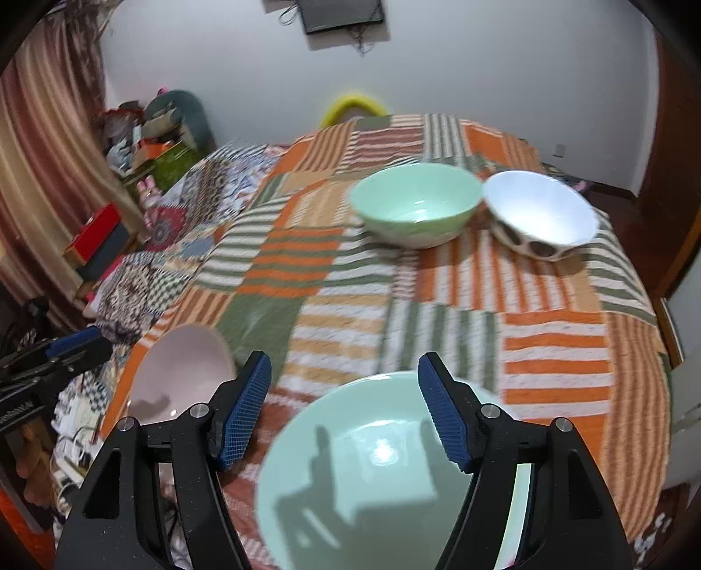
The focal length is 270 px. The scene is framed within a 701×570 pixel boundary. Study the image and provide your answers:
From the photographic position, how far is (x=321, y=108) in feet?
4.13

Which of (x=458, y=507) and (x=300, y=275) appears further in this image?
(x=300, y=275)

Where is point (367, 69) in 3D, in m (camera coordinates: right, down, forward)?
(0.125, -1.144, 1.044)

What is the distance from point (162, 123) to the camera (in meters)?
1.13

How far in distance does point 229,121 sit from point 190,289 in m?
1.53

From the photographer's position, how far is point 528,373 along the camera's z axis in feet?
0.57

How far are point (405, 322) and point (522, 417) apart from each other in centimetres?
12.9

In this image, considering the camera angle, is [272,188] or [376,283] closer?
[376,283]

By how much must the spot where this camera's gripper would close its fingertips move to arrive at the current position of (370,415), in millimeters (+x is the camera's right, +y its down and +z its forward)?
(19, 54, 55)

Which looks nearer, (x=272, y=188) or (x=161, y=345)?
(x=161, y=345)

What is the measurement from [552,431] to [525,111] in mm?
1710

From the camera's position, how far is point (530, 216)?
0.28 m

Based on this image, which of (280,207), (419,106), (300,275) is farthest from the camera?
(419,106)

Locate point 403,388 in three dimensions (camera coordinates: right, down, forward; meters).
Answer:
(0.044, 0.070, 0.184)

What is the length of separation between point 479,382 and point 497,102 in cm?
156.2

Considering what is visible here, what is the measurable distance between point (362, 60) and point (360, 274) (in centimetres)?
137.5

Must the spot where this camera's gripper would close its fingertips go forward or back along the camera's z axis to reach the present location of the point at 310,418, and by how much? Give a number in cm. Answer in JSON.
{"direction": "forward", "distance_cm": 5.4}

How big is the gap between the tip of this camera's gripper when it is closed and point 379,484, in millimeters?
106

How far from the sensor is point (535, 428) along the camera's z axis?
6.3 cm

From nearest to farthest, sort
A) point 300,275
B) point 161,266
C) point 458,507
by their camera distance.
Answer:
point 458,507, point 300,275, point 161,266

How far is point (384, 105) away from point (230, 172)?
3.037 ft

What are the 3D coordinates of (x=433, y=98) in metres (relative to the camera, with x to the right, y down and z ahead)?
(0.480, -1.022, 1.114)

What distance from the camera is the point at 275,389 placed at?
8.95 inches

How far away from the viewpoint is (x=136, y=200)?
4.178ft

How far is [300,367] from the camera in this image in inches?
9.12

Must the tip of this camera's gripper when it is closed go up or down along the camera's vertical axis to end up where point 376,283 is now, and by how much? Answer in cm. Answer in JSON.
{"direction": "up", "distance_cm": 4.4}

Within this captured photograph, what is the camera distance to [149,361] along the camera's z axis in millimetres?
231
